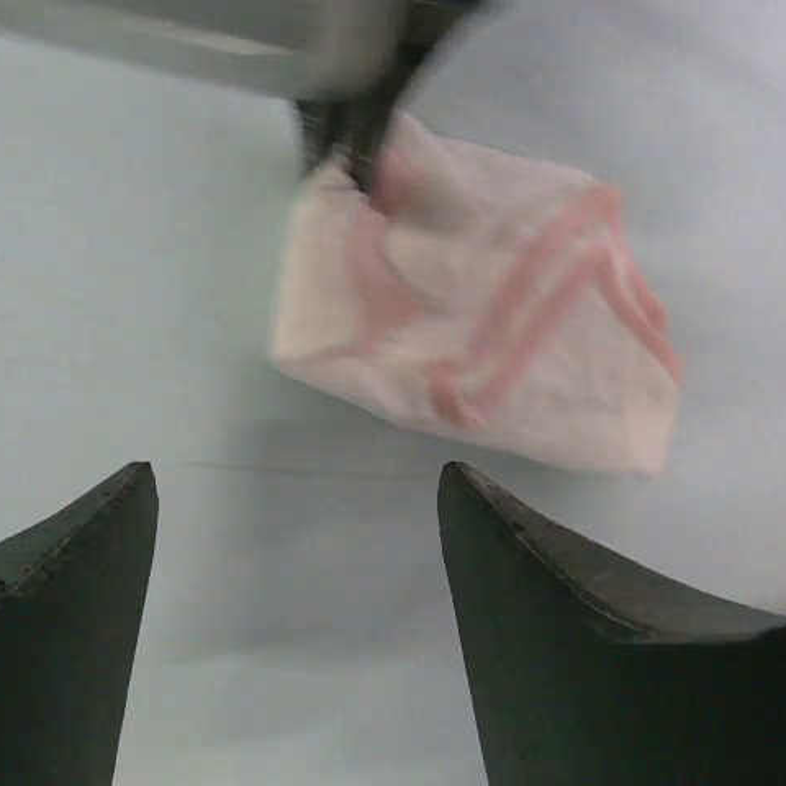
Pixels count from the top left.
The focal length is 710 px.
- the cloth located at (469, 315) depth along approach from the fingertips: 0.083 m
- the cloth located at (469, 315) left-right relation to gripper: right
